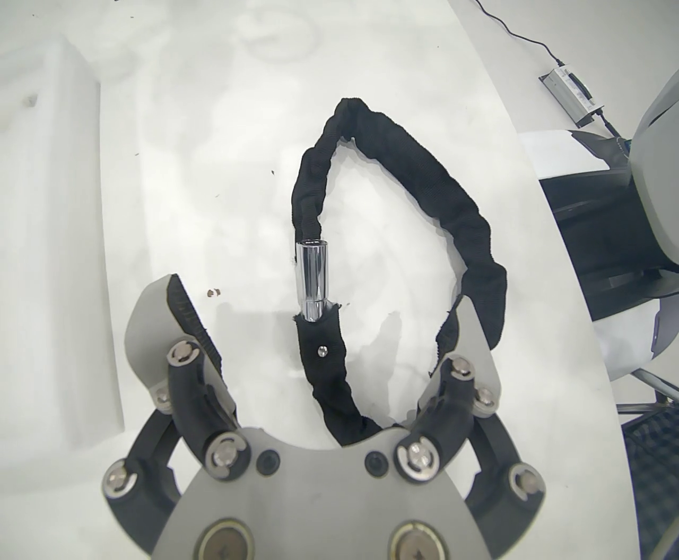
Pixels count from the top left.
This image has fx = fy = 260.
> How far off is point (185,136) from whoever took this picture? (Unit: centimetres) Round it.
20
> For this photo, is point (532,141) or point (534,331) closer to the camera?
point (534,331)
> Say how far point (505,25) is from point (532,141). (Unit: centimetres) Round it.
115
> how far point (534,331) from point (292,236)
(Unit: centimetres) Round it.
19
